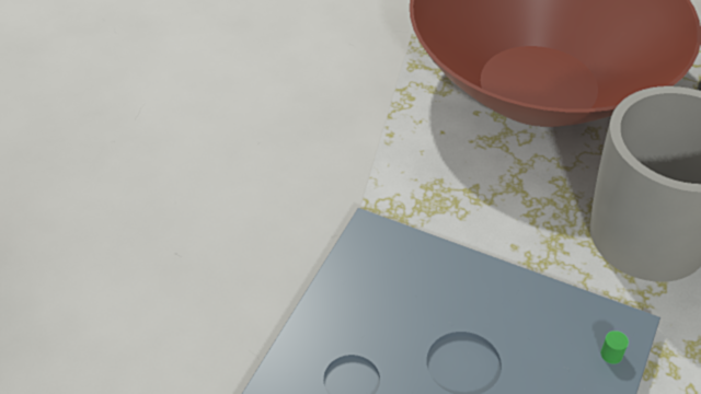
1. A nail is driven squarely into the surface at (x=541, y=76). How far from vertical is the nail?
0°.
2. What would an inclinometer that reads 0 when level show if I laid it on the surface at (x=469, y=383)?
0°.
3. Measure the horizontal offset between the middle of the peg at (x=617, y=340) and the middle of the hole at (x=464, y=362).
2.9 in.
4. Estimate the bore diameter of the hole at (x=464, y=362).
1.4 in.
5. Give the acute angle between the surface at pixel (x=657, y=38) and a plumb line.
39°.
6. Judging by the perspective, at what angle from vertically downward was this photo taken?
42°.
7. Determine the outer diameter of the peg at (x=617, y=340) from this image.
0.4 in.
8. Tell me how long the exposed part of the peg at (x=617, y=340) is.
0.5 in.
